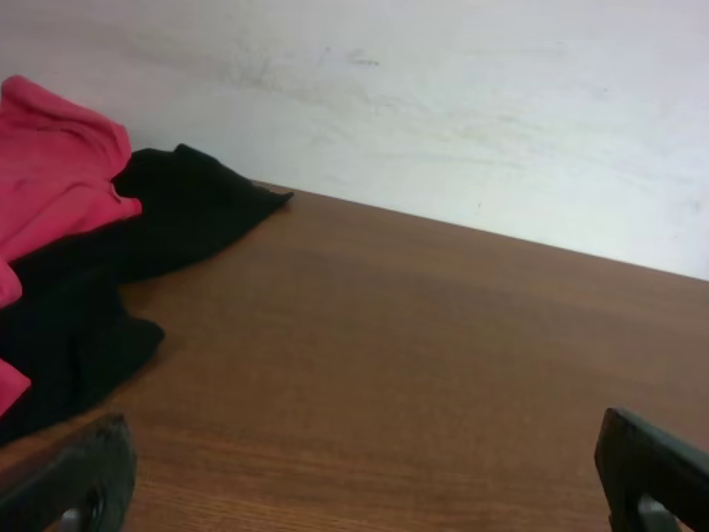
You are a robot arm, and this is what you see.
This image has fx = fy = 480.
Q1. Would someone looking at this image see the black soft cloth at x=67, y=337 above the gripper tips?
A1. Yes.

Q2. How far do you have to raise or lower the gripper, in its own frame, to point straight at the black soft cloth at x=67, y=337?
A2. The up/down offset of the black soft cloth at x=67, y=337 from the tool axis, in the gripper's own frame, is 95 mm down.

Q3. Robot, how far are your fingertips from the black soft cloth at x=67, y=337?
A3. The separation between the fingertips and the black soft cloth at x=67, y=337 measures 269 mm.

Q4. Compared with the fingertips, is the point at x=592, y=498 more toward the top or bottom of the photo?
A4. The point at x=592, y=498 is closer to the bottom edge than the fingertips.

